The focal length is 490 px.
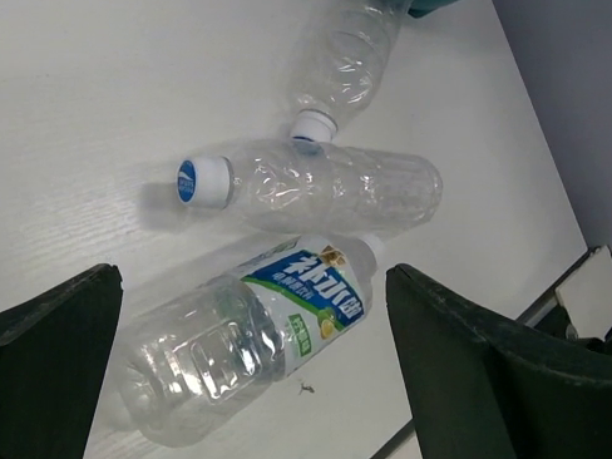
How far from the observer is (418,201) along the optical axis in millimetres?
373

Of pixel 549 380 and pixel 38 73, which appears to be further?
pixel 38 73

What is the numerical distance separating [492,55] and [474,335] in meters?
0.643

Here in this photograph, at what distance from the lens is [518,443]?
73mm

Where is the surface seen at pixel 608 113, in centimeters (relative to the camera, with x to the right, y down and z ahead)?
(40.7, -15.7, 68.0)

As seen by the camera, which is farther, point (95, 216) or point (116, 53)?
point (116, 53)

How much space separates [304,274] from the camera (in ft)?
0.919

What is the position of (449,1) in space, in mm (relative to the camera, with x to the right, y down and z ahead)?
(146, -232, 501)

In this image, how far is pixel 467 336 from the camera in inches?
3.55

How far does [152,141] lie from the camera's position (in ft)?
0.992

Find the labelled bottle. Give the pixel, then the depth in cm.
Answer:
[257, 335], 25.3 cm

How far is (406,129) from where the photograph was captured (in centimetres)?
48.4

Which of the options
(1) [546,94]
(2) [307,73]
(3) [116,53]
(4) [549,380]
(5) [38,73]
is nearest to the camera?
(4) [549,380]

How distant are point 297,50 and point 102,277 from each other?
32.4 cm

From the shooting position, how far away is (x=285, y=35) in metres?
0.401

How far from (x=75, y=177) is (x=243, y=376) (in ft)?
0.472

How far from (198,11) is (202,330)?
9.30 inches

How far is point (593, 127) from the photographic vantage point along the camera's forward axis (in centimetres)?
69.8
